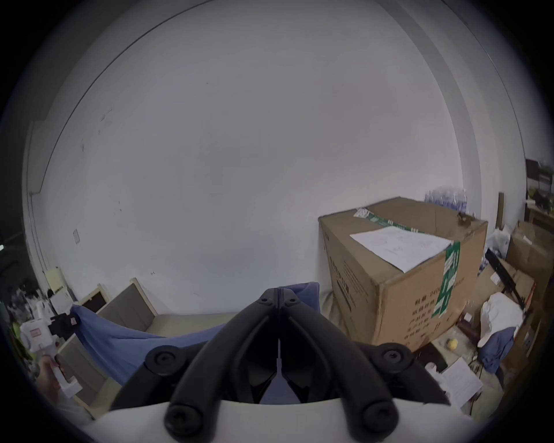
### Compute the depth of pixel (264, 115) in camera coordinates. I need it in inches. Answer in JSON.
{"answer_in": 29.1}

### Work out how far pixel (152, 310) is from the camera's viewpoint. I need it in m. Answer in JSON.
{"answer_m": 1.046}

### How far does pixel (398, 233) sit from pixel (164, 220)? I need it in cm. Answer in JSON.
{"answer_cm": 119.5}

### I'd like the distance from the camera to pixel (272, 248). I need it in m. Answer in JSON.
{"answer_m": 0.914}

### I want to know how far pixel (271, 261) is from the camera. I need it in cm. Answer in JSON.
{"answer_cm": 93.4}

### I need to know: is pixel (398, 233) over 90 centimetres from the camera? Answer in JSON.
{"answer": false}

